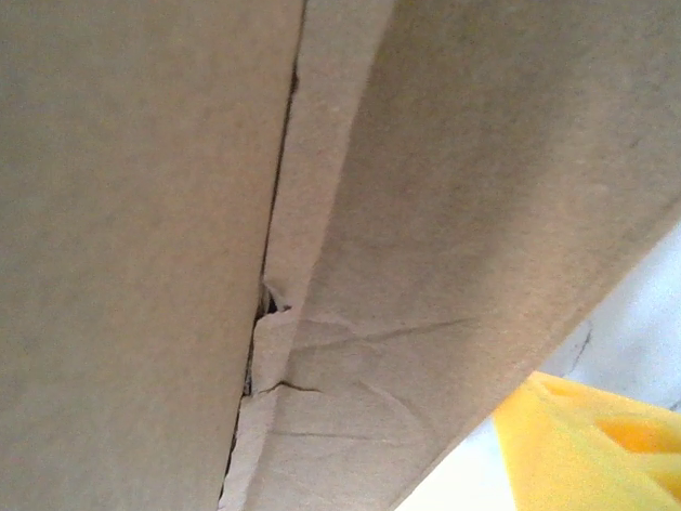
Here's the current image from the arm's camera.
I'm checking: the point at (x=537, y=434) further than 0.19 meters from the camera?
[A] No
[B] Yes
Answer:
[A] No
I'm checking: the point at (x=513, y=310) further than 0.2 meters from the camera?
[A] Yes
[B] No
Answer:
[B] No
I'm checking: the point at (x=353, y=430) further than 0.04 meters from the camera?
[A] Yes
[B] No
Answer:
[A] Yes
